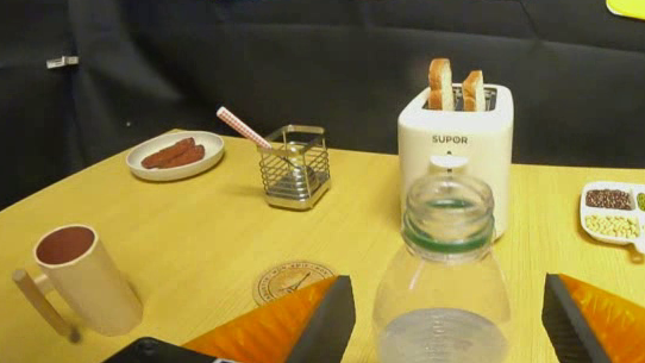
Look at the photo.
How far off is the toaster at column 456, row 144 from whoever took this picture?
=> 37.5 centimeters.
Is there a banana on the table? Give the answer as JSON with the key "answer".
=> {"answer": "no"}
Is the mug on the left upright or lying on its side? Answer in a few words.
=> It is upright.
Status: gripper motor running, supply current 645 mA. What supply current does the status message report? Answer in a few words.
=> 645 mA
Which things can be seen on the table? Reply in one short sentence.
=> There is a mug, a plate of sausages, a wire basket, a toaster with bread, a clear bottle, a round coaster and a divided dish.
